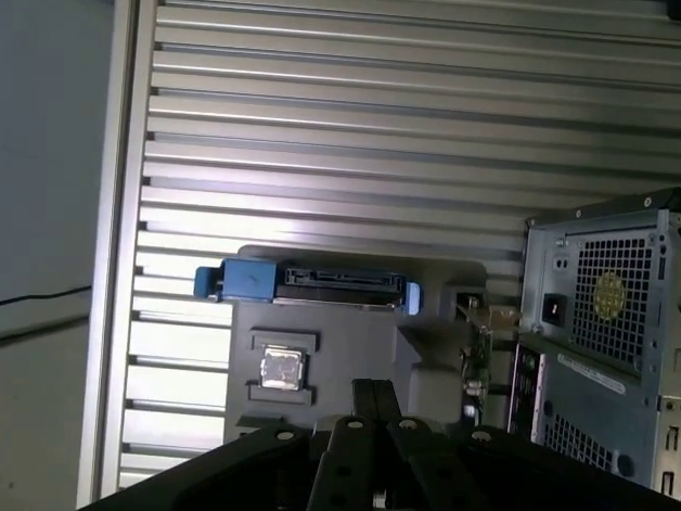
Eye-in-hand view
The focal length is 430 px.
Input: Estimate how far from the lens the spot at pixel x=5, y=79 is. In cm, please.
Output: around 120.2 cm
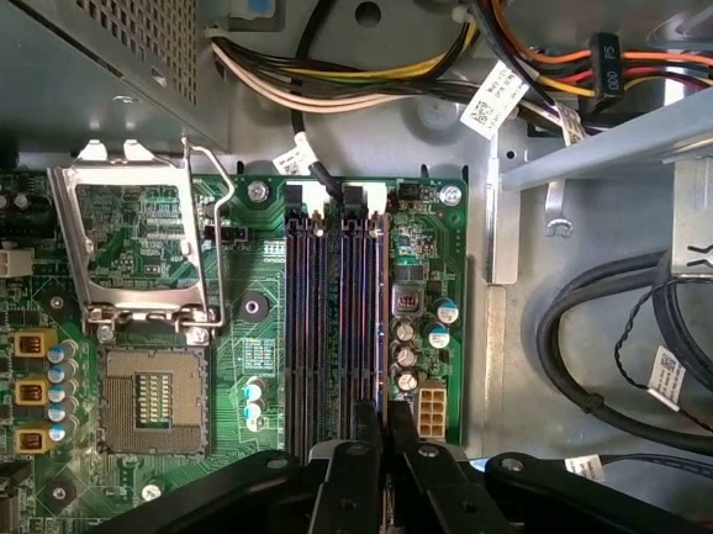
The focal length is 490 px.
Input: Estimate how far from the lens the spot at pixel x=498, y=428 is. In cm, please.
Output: around 20.5 cm
